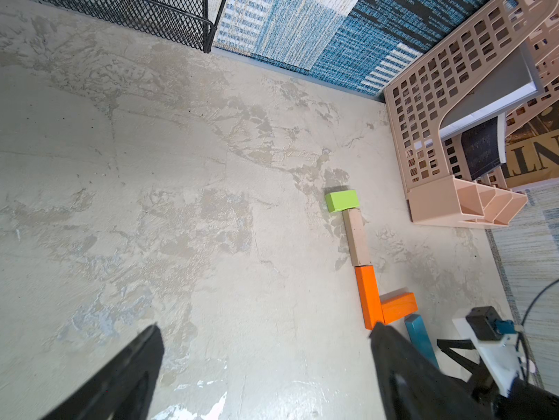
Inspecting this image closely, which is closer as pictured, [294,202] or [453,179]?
[294,202]

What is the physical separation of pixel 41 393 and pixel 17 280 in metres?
0.094

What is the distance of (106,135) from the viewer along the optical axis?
267 mm

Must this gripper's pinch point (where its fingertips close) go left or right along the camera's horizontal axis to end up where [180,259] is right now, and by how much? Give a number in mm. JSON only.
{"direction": "left", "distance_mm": 114}

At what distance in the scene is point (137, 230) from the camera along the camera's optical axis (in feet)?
0.850

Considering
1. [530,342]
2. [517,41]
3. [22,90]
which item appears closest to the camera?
[22,90]

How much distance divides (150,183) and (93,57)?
0.535 feet

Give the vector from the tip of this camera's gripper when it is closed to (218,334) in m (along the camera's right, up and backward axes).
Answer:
(-0.069, -0.086, -0.176)

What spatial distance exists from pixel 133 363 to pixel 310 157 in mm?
370

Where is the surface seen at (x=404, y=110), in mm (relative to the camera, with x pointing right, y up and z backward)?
(275, 206, -516)

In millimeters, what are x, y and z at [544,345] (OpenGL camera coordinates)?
(656, -314, -597)

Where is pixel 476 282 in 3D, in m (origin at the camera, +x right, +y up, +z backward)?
(0.453, -0.157, -0.551)

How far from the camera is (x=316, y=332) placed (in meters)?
0.331

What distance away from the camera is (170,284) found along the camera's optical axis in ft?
0.859

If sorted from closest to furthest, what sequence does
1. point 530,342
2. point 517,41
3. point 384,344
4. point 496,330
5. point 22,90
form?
point 384,344, point 22,90, point 496,330, point 517,41, point 530,342

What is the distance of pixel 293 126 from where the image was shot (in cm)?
40.6

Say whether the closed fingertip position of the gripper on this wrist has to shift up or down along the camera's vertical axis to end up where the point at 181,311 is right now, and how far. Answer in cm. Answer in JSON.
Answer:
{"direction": "down", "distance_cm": 5.7}

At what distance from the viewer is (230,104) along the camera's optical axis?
1.169 feet

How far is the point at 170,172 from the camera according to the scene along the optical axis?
0.291m

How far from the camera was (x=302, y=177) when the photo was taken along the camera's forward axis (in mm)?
387

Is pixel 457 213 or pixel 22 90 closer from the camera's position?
pixel 22 90

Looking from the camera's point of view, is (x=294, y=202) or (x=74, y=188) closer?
(x=74, y=188)

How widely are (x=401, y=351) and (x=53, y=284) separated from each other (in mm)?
288

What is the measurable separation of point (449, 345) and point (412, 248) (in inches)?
6.36

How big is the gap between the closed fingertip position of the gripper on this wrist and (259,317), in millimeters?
219

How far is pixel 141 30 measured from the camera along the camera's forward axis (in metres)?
0.318

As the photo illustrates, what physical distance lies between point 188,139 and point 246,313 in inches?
8.81
